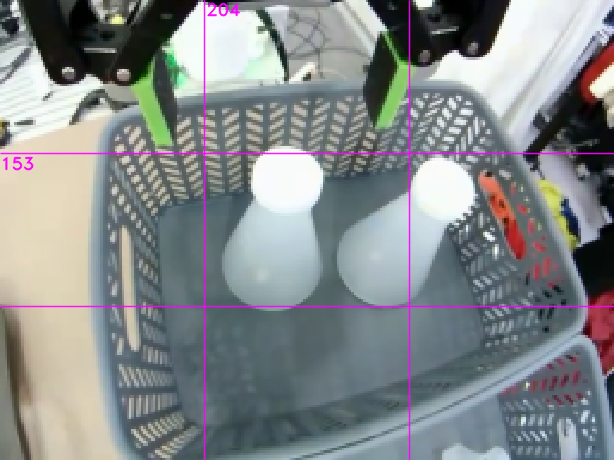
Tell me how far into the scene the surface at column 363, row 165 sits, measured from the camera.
Roughly 13.5 inches.
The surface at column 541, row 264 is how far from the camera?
Roughly 8.9 inches.
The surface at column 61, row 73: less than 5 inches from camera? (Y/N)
Y.
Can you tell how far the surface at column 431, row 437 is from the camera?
Roughly 9.6 inches.
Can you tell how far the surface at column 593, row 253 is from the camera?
Roughly 37.6 inches.
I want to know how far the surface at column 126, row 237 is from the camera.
Roughly 8.6 inches.
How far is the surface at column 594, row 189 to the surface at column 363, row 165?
Roughly 90.0 inches.
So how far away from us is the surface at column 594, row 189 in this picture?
Roughly 66.9 inches.
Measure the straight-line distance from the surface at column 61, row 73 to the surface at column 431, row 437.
Roughly 13.3 inches.
